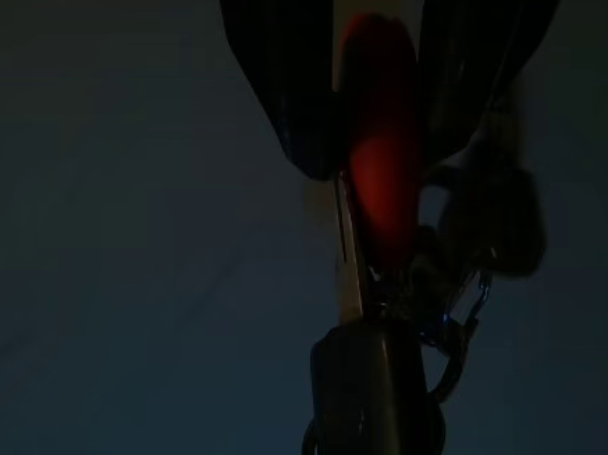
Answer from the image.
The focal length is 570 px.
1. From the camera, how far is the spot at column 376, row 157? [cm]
Roughly 8 cm from the viewpoint.
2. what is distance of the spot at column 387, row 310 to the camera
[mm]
90 mm, roughly.
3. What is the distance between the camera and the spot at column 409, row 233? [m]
It's roughly 0.09 m from the lens.
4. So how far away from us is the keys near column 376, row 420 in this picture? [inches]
Roughly 3 in.
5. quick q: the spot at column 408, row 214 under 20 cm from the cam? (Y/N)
Y
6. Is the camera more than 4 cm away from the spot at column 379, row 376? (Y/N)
Y
